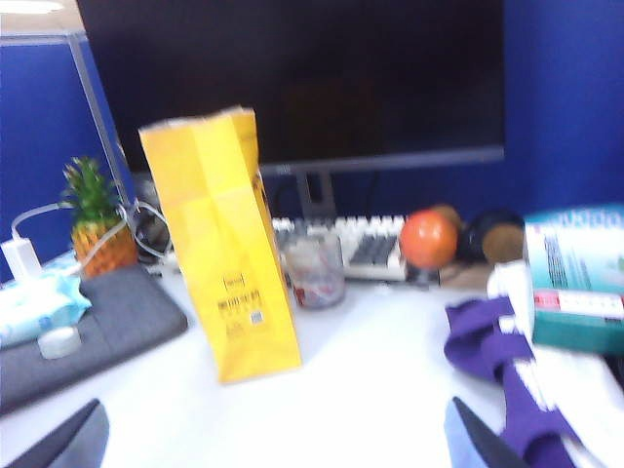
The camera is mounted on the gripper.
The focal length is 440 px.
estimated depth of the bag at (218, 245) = 17.3 in
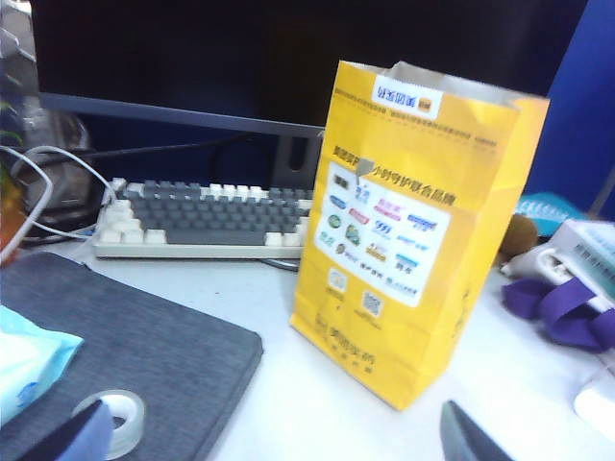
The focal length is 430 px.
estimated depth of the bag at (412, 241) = 13.2 in
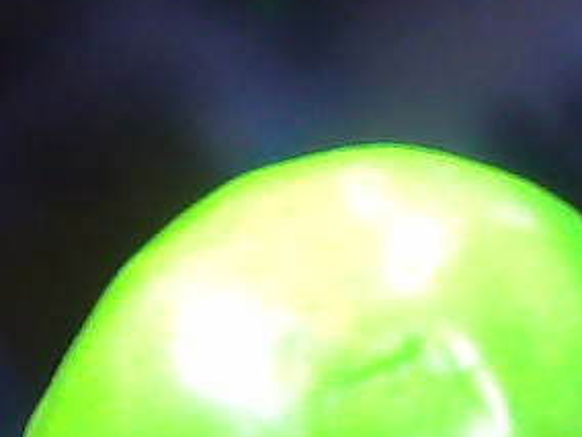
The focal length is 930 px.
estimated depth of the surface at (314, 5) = 12.7 in
